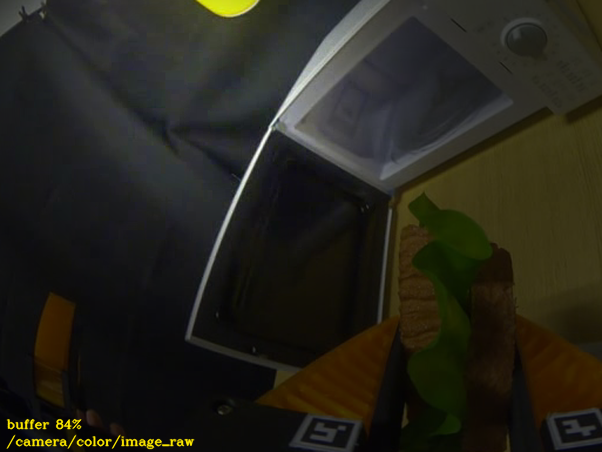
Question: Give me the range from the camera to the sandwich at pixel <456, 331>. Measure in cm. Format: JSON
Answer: {"result_cm": 10.8}

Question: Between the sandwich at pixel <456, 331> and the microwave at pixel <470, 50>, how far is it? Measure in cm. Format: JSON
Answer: {"result_cm": 32.7}

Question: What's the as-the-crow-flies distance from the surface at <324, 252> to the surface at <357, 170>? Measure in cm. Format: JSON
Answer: {"result_cm": 15.2}

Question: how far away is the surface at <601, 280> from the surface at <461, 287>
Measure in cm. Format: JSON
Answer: {"result_cm": 20.9}

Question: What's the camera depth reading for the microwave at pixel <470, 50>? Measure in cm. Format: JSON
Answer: {"result_cm": 30.2}

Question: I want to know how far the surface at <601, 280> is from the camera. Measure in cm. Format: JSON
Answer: {"result_cm": 22.4}

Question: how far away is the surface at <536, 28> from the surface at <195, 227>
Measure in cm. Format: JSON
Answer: {"result_cm": 134.5}

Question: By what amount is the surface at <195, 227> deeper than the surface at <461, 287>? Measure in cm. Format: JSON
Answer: {"result_cm": 130.2}

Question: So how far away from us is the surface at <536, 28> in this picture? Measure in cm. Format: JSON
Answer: {"result_cm": 24.0}

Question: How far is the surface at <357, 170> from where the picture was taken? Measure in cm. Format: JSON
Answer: {"result_cm": 53.1}

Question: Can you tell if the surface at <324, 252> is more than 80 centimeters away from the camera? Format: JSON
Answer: {"result": false}

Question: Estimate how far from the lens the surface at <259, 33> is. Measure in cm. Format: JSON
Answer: {"result_cm": 76.6}

